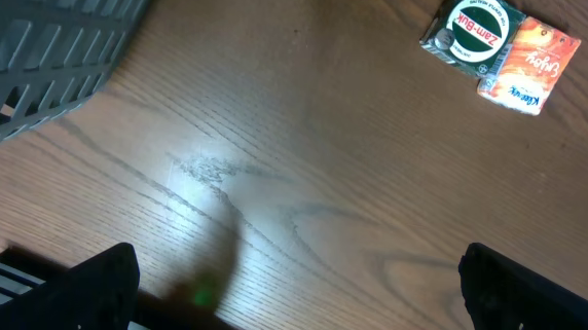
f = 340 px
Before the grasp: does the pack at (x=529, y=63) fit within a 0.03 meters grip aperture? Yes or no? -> no
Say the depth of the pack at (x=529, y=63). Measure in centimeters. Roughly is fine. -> I'd estimate 29 centimeters.
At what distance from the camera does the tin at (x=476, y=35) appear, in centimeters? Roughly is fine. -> Around 29 centimeters.
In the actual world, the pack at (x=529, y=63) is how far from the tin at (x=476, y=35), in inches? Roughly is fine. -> Somewhere around 2 inches.
